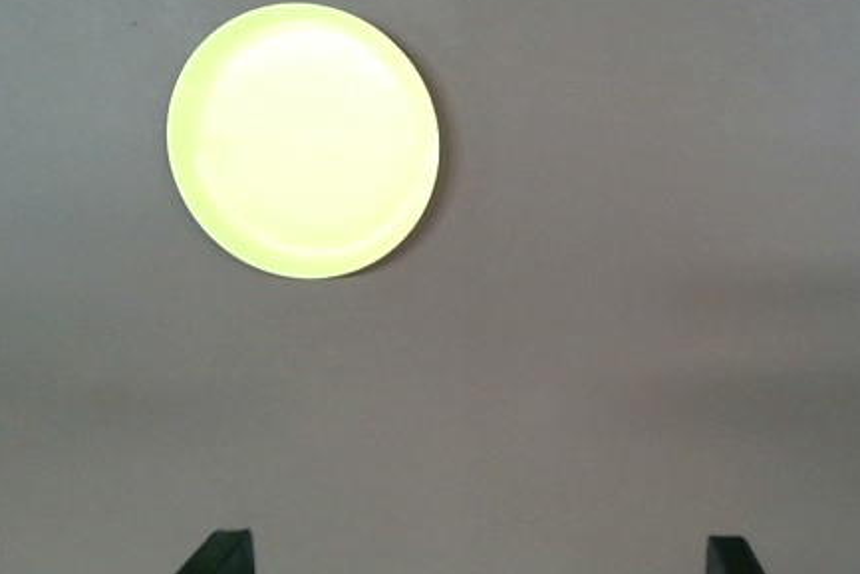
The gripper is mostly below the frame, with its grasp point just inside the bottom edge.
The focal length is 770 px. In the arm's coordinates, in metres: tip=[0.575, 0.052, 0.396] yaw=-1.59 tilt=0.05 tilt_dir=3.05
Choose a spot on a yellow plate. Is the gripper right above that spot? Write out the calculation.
Yellow plate: pixel (302, 122)
Going straight down, the gripper lands at: (520, 270)
Gap right in the picture ≈ -0.146 m
Gap up in the picture ≈ 0.107 m
Picture right, in the arm's axes = (cos(yaw), sin(yaw)) = (cos(-1.59), sin(-1.59)) = (-0.019, -1.000)
Picture up, in the arm's axes = (-sin(yaw), cos(yaw)) = (1.000, -0.019)
Move = gap right × picture right + gap up × picture up = -0.146 × (-0.019, -1.000) + 0.107 × (1.000, -0.019) = (0.110, 0.144) m
Target = tip + move = (0.575, 0.052) + (0.110, 0.144) = (0.685, 0.196) m
Distance to move = √(0.110² + 0.144²) = 0.181 m
Lined up (within 0.02 m)? 0.181 ≥ 0.02, so no
